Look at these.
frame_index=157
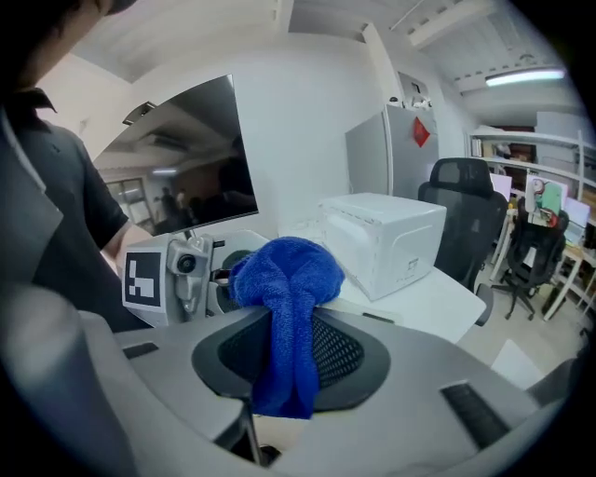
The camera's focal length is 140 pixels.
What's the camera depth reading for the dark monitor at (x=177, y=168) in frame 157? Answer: 20.9 in
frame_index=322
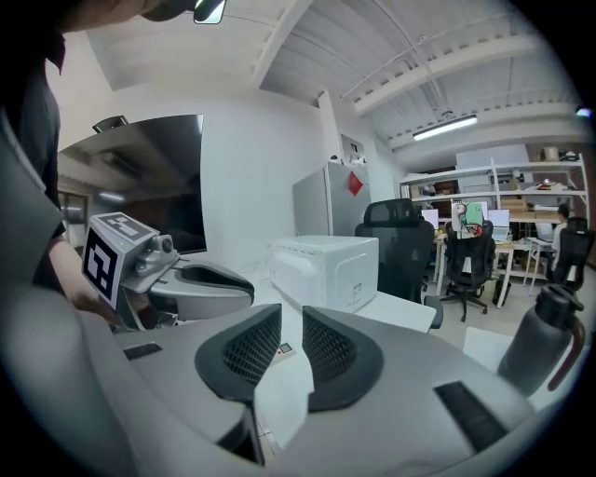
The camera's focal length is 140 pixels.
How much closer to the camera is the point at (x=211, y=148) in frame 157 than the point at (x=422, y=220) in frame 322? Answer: 4.9 in
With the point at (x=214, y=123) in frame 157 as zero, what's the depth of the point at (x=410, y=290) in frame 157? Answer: -4.4 in
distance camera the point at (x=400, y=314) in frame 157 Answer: 12.3 in
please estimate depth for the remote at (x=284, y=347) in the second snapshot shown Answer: 13.1 in
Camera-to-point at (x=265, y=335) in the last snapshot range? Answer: 3.2 in
